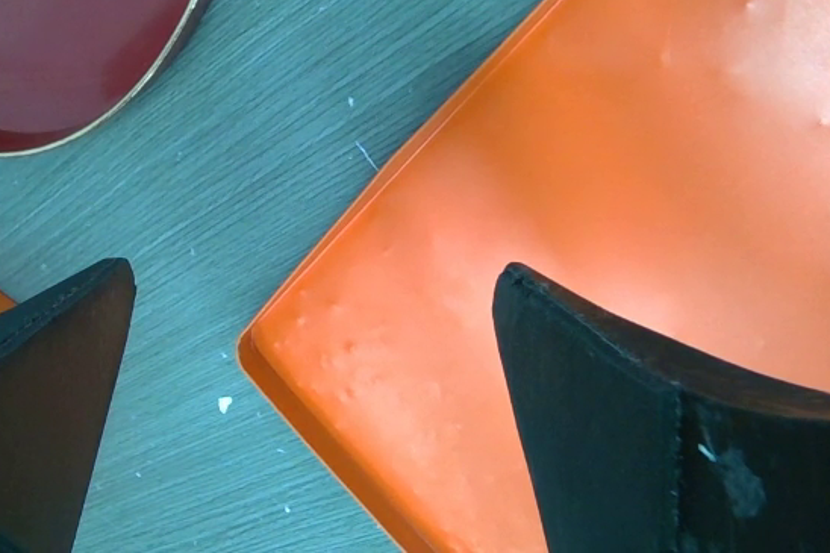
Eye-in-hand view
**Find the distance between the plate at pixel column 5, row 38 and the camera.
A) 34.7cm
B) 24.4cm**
A) 34.7cm

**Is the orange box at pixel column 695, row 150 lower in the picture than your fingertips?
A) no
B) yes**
A) no

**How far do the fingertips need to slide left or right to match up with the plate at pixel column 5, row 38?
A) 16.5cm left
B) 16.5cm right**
A) 16.5cm left

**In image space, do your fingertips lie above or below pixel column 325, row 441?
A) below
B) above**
B) above

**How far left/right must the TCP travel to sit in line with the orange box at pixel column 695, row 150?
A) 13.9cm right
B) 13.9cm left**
A) 13.9cm right

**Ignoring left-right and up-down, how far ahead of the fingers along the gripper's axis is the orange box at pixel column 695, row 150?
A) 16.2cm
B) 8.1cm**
B) 8.1cm

